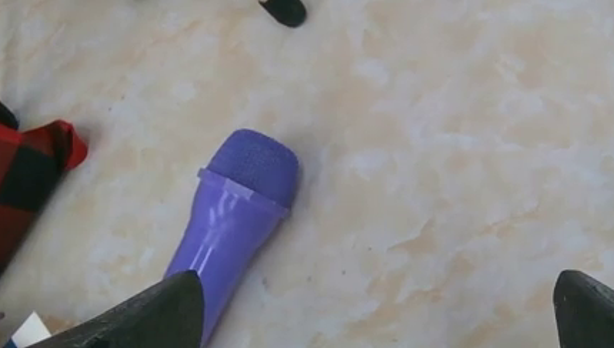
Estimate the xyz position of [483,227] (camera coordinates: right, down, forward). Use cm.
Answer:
(8.7, 2.6, 29.5)

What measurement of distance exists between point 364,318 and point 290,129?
0.405ft

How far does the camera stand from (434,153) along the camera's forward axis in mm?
322

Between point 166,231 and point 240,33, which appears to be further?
point 240,33

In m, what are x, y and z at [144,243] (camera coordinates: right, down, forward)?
(-0.094, 0.041, 0.382)

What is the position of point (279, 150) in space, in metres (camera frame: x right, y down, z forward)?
(-0.013, -0.012, 0.319)

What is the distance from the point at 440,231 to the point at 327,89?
115 mm

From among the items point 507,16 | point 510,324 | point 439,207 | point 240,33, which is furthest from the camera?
point 240,33

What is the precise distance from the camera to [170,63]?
0.43 m

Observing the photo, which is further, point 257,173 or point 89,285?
point 89,285

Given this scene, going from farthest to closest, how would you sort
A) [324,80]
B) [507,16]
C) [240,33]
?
[240,33]
[324,80]
[507,16]

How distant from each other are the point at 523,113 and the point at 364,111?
0.292 feet

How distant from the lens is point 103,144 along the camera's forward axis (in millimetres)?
428

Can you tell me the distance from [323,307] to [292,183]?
66 millimetres

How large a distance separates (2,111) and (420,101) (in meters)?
0.29

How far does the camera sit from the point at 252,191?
30.9cm

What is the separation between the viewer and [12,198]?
1.326 feet

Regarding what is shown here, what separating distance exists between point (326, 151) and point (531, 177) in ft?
0.38

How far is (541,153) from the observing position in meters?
0.30

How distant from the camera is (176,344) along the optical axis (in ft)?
0.44

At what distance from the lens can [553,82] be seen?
1.011 ft

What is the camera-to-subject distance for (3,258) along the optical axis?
1.350 feet

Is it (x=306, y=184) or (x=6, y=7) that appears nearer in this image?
(x=306, y=184)
